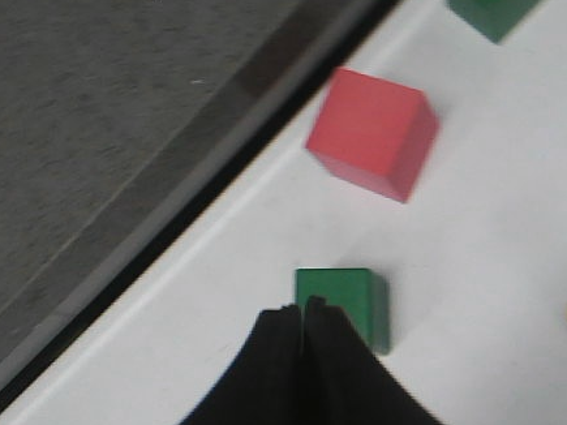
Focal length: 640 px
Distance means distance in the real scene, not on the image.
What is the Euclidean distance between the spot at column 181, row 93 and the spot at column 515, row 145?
221 mm
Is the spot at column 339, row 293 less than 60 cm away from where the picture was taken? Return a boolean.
true
